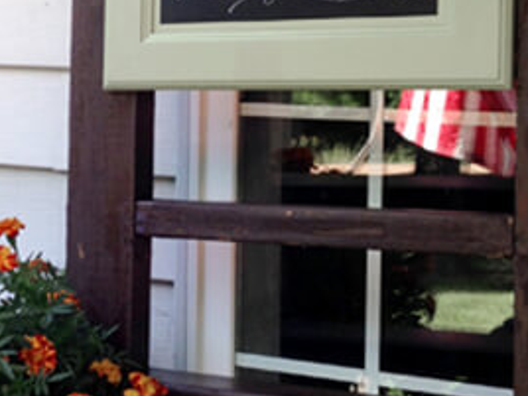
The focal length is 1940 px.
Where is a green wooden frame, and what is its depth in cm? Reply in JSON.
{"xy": [326, 40], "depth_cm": 188.9}
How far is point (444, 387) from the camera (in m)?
2.02
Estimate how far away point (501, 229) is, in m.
1.83
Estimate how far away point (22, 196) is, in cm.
227.9
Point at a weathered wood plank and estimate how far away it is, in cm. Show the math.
Pixel: (330, 227)
Edges: (136, 215), (511, 235)
Size in the image = √((511 - 136)² + (235 - 215)²) = 376 px
True size ≈ 36.7 cm
Depth = focal length × true size / size in the image = 1940 × 36.7 / 376 = 189.4 cm
